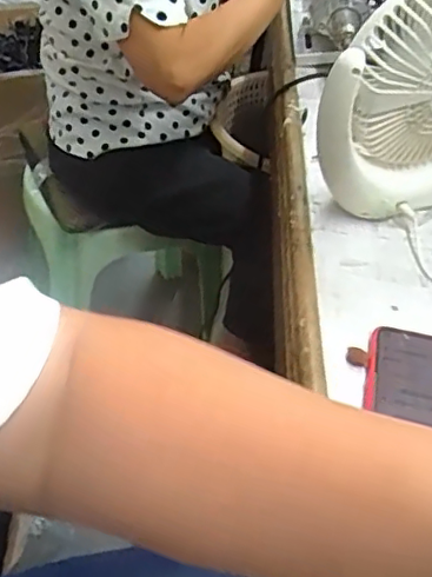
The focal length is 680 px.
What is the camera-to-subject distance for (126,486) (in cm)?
27.3

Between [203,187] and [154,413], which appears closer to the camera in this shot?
[154,413]

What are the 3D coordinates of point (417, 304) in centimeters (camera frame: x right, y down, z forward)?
(16.6, 1.3, 56.3)

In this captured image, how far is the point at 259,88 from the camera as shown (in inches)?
47.16

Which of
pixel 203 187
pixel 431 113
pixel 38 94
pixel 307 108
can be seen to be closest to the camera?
pixel 431 113

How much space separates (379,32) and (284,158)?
0.740 ft

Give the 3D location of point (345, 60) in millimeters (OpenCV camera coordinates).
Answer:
(101, -178, 523)

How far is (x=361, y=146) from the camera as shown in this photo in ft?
1.944

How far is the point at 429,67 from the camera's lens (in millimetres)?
535

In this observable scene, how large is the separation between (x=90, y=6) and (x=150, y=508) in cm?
64.1

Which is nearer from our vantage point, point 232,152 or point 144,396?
point 144,396

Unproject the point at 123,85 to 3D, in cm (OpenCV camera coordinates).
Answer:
(-12.5, -27.4, 89.5)

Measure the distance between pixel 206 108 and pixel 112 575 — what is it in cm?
69.2

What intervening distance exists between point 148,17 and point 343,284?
0.366m

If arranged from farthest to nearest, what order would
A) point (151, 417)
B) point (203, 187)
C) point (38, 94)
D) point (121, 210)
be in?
point (38, 94) > point (121, 210) > point (203, 187) > point (151, 417)

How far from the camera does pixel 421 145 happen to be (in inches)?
24.09

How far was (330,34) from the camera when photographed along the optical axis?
849mm

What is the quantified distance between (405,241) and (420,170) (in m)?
0.079

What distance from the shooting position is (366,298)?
0.563 metres

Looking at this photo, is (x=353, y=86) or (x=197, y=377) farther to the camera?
(x=353, y=86)

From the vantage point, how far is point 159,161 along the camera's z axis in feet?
3.070

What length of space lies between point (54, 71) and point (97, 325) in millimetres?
698

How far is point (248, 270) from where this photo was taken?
94.3 cm
